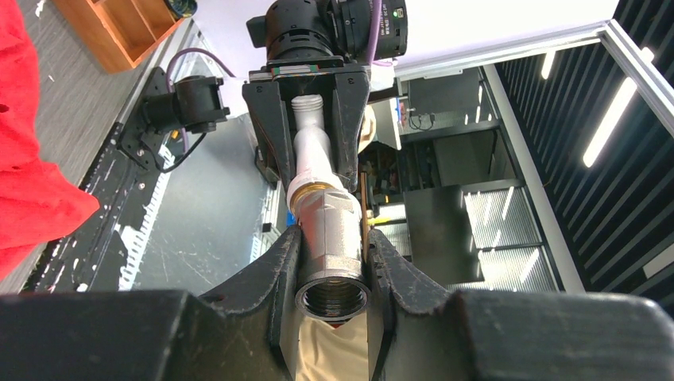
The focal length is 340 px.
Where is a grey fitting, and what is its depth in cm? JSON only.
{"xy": [333, 291], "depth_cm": 12.3}
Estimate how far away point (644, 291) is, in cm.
261.7
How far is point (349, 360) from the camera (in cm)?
100.1
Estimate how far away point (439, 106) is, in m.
1.047
